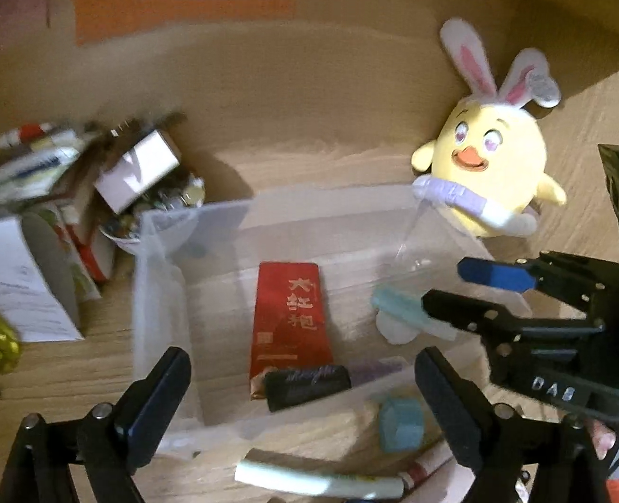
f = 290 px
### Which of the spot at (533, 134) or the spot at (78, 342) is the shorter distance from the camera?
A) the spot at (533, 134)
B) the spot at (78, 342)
B

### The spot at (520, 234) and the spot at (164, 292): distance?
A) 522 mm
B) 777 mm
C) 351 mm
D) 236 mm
C

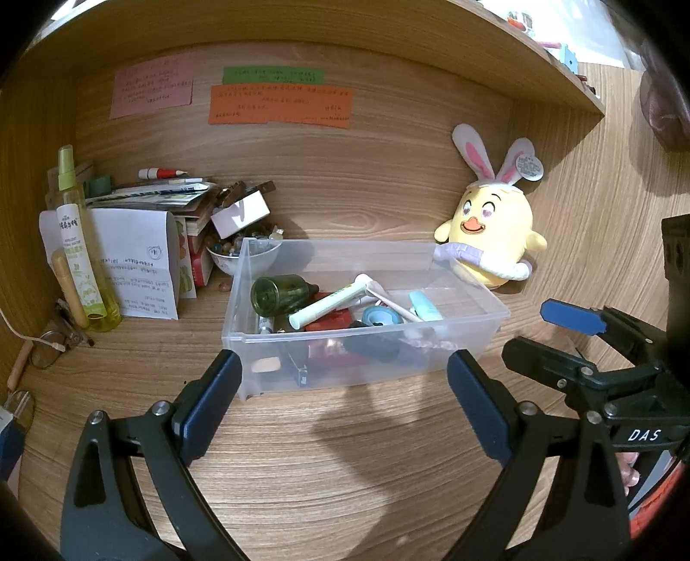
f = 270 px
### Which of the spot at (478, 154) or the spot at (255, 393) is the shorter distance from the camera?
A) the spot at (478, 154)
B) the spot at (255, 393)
B

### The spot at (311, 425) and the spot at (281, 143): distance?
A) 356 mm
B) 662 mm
A

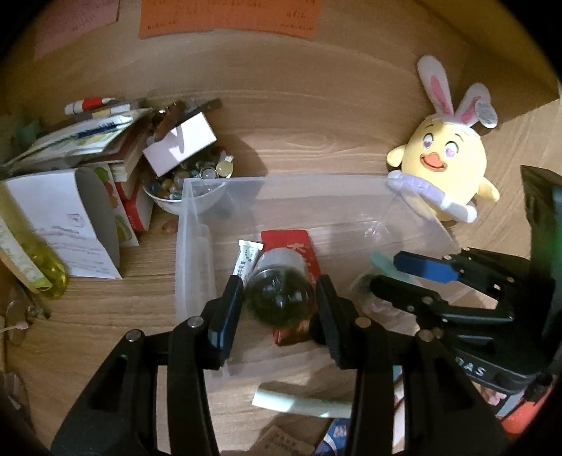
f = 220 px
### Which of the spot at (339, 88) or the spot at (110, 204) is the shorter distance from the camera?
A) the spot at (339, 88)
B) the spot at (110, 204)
B

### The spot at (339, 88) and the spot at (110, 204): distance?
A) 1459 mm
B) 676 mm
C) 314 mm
C

